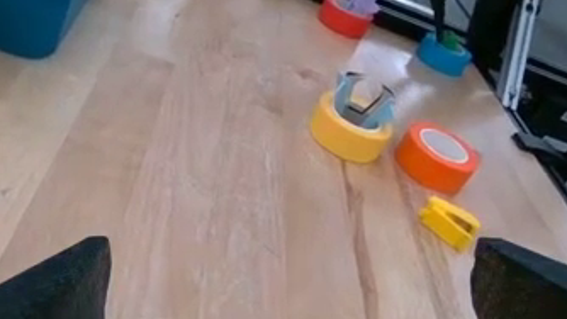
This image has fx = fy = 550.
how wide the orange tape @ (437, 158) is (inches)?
Approximately 2 in
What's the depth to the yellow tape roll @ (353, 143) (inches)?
Approximately 16 in
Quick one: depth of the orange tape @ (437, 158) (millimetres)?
Approximately 423 mm
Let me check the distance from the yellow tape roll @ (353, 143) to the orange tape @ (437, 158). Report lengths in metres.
Approximately 0.07 m
